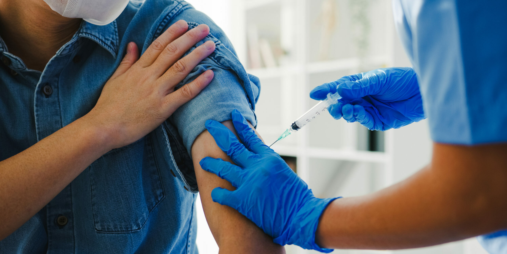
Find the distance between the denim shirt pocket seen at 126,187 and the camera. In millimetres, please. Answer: 445
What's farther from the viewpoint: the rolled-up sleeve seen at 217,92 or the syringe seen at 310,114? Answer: syringe
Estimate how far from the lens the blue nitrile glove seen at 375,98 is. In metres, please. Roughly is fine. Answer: 0.54
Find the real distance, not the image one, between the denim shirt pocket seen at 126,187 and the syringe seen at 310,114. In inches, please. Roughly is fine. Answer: 11
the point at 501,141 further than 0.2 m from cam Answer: Yep.
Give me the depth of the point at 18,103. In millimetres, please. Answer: 446
